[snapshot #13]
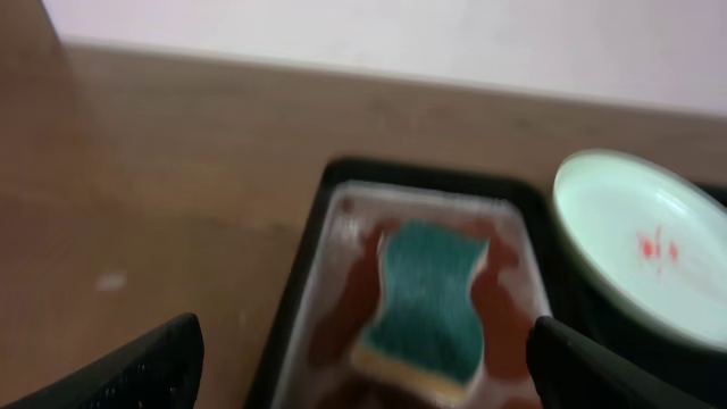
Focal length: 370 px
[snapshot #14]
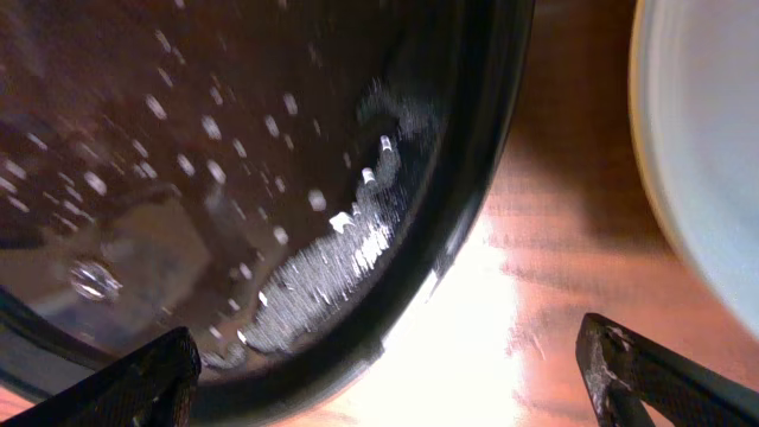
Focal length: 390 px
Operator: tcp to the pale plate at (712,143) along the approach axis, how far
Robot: 2.1 cm or so.
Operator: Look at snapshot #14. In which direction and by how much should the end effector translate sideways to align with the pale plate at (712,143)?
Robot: My estimate is 8.3 cm to the right.
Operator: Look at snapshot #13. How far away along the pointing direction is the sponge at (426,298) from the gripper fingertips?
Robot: About 11.8 cm along the axis.
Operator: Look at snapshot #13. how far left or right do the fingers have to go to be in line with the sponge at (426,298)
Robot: Probably 3.9 cm to the right.
